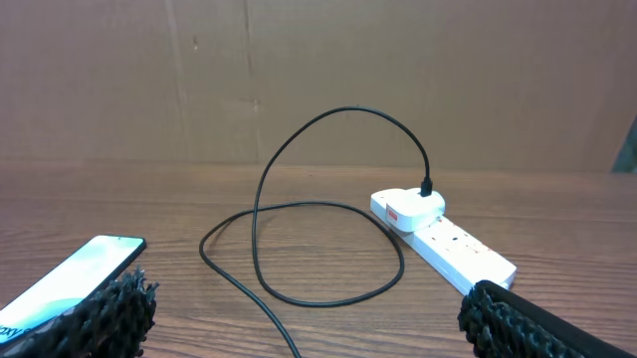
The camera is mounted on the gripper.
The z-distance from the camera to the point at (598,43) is five hundred nine millimetres.
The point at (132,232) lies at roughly four hundred forty-five millimetres from the camera.
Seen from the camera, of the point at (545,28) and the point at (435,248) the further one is the point at (545,28).
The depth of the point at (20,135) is six hundred eighty-one millimetres.
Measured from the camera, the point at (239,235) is four hundred thirty-five millimetres away.
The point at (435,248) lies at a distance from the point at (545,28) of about four hundred eighteen millimetres.
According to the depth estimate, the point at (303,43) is five hundred fifty-four millimetres from the camera.
